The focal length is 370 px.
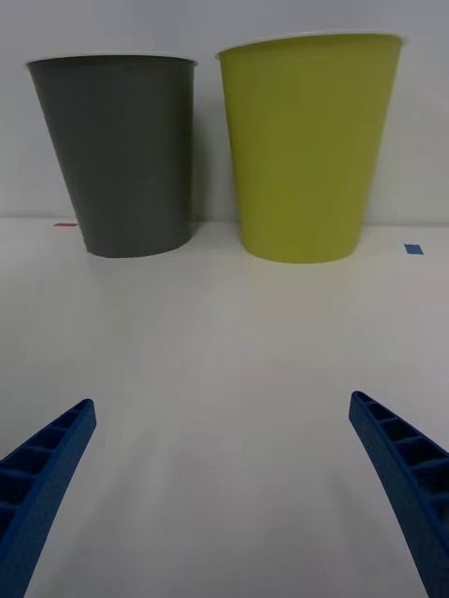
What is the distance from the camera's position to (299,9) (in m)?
0.467

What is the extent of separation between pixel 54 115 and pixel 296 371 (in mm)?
386

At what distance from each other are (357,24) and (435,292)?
14.22 inches

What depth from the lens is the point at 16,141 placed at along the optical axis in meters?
0.632

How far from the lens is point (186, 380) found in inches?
10.40

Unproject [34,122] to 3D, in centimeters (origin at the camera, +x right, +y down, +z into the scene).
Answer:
(-31.7, -29.7, 60.9)

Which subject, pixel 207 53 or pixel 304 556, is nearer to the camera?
pixel 304 556

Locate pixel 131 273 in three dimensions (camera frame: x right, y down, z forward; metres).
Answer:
(-0.111, -0.032, 0.445)

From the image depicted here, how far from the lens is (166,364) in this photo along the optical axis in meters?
0.281

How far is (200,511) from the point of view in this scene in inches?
6.96

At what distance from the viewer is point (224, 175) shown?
59.4 cm

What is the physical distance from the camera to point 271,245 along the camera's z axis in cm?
45.2

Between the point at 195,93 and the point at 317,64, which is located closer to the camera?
the point at 317,64

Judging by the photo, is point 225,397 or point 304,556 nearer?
point 304,556

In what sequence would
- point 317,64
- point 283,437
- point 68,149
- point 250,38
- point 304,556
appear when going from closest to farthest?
point 304,556 → point 283,437 → point 317,64 → point 68,149 → point 250,38

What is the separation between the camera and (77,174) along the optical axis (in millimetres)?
446

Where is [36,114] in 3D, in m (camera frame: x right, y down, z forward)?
(-0.310, -0.308, 0.602)

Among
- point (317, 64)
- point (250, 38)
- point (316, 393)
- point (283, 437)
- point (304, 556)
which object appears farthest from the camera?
point (250, 38)

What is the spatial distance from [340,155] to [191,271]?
8.25 inches

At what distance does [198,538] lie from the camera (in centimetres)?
16.5

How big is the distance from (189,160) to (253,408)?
372 mm

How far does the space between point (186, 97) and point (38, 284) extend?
0.940ft

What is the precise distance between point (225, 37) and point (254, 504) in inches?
22.04
